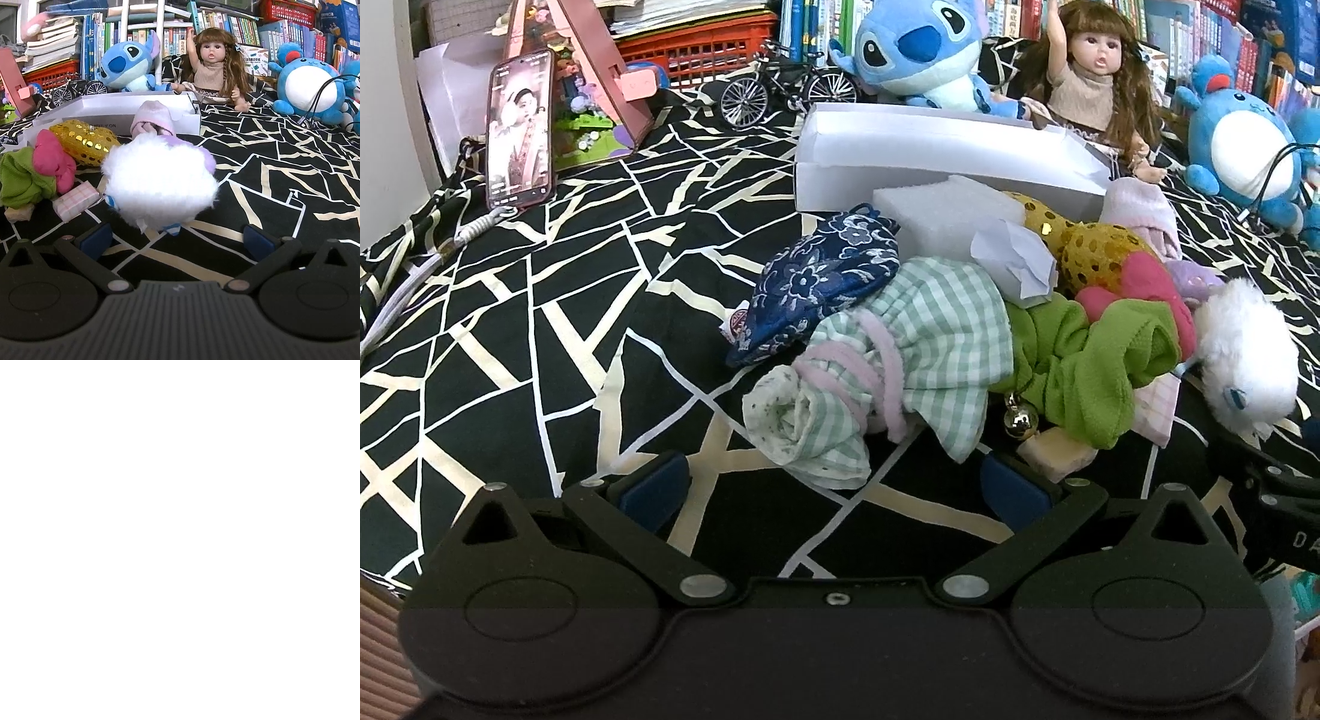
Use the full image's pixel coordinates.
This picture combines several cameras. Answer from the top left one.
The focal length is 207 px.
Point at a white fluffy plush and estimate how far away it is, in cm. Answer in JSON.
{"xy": [160, 180], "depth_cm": 14.1}
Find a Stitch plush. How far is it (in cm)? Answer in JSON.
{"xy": [126, 63], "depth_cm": 43.7}
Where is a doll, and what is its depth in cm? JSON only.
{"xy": [215, 66], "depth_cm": 47.7}
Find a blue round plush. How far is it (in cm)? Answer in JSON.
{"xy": [309, 85], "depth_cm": 40.8}
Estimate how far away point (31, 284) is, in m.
0.047
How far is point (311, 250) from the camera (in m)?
0.071
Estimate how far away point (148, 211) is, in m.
0.140
